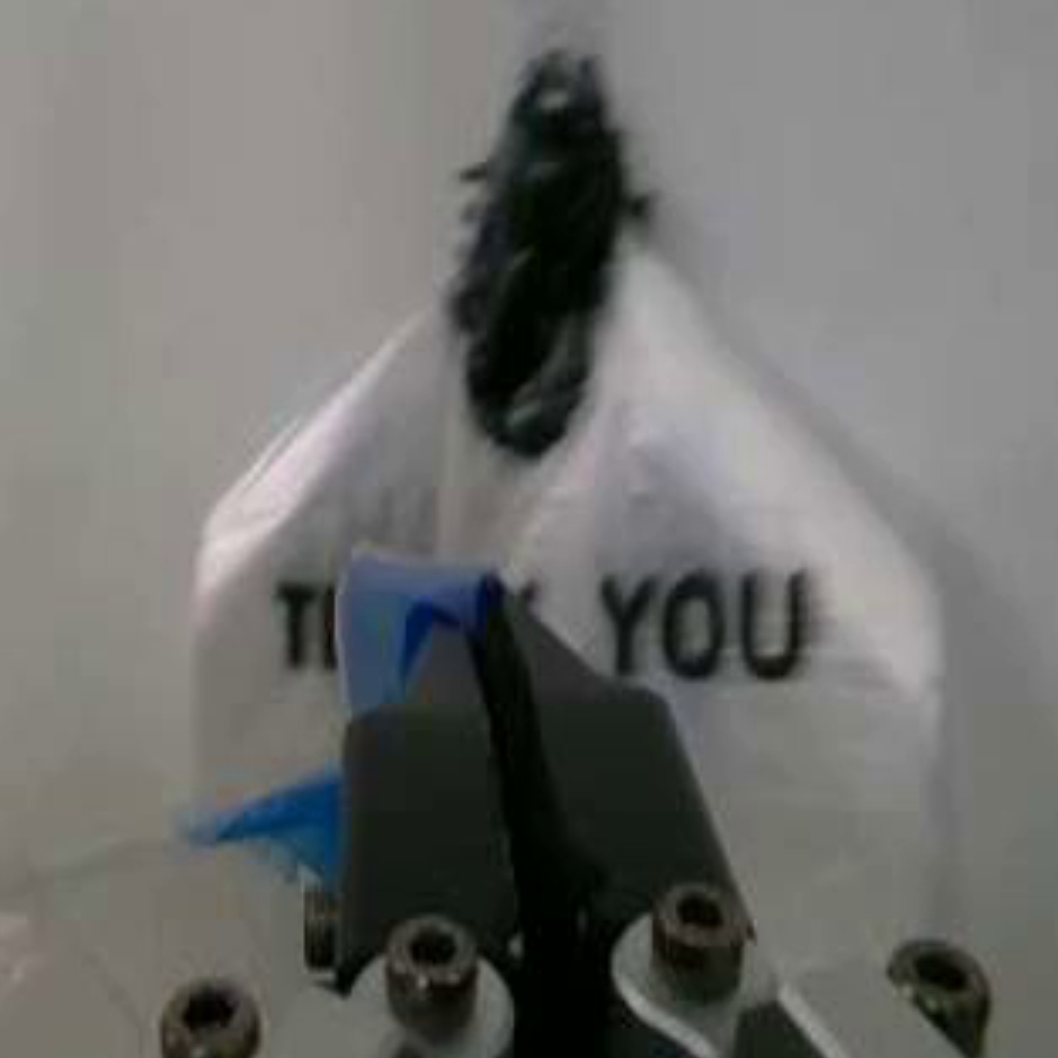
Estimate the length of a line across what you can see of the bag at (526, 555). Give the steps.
Actual span ≈ 30.2 cm
Endpoints: (242, 478), (937, 668)
Span in the image = √((937 - 242)² + (668 - 478)²) = 721 px
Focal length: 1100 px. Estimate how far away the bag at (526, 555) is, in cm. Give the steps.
Distance from the camera = focal length · actual span / span in the image = 1100 · 30.2 / 721 = 46.1 cm
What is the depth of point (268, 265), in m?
0.556
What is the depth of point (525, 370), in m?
0.463
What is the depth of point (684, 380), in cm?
43.2
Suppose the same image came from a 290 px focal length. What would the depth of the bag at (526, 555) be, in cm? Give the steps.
Distance from the camera = focal length · actual span / span in the image = 290 · 30.2 / 721 = 12.1 cm
